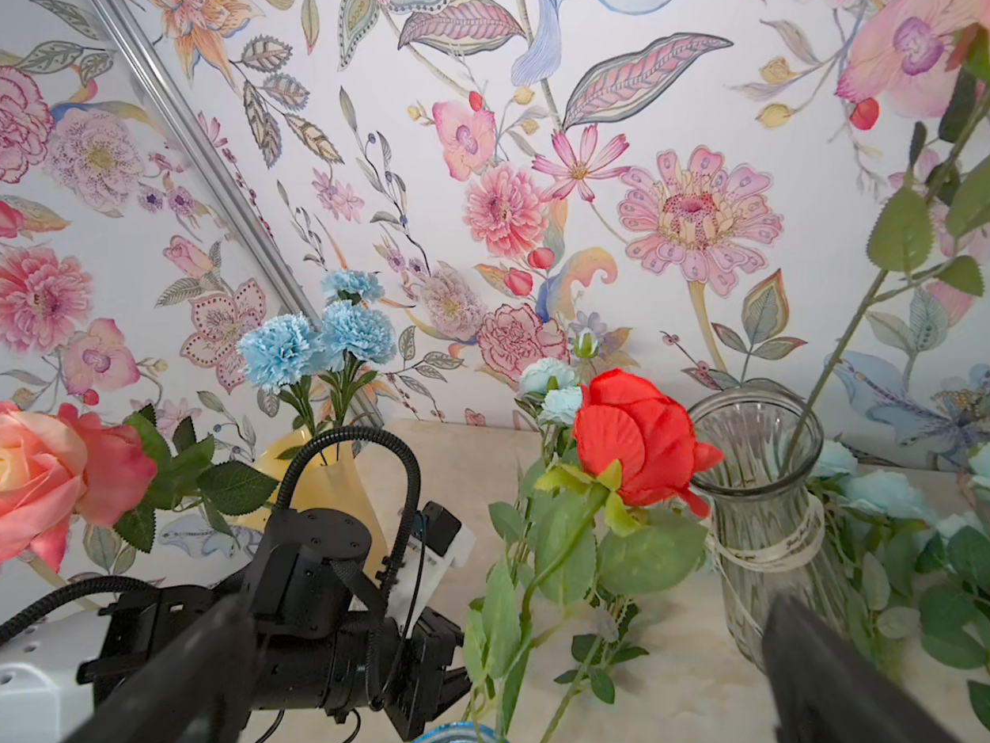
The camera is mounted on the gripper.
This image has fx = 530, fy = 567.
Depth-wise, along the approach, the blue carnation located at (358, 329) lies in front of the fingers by 35 cm.
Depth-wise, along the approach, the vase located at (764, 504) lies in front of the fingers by 20 cm.
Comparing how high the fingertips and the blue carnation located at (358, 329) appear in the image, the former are lower.
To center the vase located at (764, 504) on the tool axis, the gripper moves 16 cm to the right and 16 cm down.
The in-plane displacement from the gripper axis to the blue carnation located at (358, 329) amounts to 13 cm to the left and 12 cm down.
